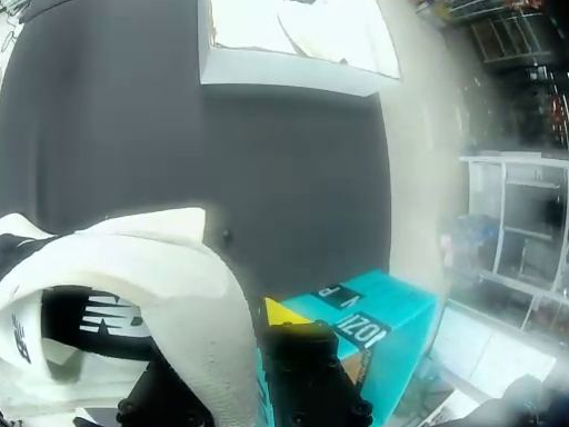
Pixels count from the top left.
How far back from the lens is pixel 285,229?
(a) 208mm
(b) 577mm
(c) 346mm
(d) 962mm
c
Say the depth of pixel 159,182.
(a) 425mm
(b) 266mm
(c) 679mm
b
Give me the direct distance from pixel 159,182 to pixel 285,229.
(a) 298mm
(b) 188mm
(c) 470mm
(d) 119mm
b
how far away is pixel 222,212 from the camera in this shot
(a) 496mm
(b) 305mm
b
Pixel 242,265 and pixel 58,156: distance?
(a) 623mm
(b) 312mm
b
